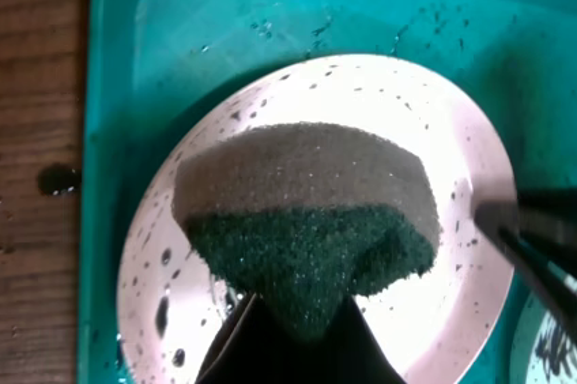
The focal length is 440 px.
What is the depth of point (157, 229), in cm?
17.2
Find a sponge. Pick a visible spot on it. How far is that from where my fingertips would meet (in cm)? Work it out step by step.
Where the fingertips would meet: at (296, 296), depth ≈ 9.5 cm
Sponge: at (304, 204), depth ≈ 7.7 cm
Forward = object depth − fingertip depth = 7.7 − 9.5 = -1.8 cm
Right of the fingertips ≈ 0.2 cm
Down from the fingertips ≈ -2.3 cm
Distance = √(forward² + right² + down²) = √((-1.8)² + 0.2² + (-2.3)²) = 2.9 cm
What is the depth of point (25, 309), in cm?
16.6
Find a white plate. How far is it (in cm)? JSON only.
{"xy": [373, 93], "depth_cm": 19.5}
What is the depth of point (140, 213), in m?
0.17
